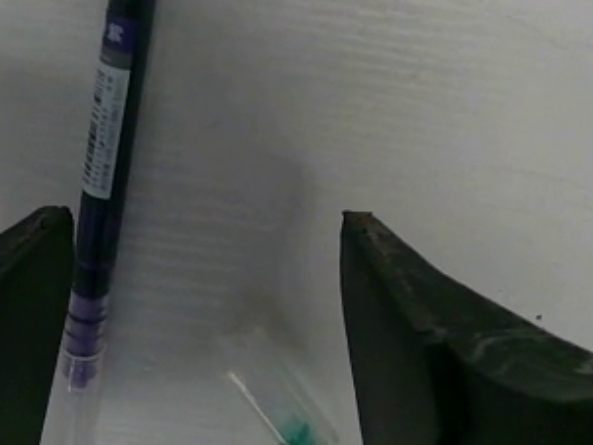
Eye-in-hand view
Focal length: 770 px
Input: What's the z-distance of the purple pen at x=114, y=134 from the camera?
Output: Roughly 0.154 m
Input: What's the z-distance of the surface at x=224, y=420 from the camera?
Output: Roughly 0.208 m
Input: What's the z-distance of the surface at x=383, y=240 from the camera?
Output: Roughly 0.126 m
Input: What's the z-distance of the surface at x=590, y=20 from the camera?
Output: Roughly 0.160 m
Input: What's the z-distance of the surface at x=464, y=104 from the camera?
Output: Roughly 0.167 m
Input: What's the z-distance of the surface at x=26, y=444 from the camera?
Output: Roughly 0.119 m
